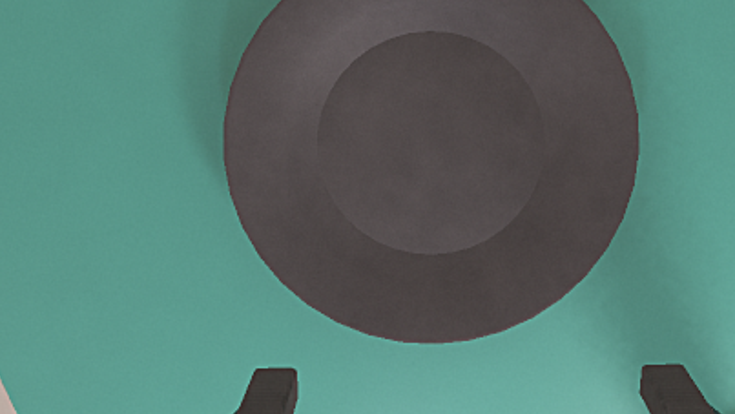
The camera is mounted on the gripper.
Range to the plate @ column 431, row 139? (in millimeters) 427 mm.
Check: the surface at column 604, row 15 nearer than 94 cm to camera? Yes.
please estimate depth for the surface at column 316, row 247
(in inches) 17 in.
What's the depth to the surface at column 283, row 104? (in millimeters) 419 mm.
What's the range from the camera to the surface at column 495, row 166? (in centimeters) 43 cm.
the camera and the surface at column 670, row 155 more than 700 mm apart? No.
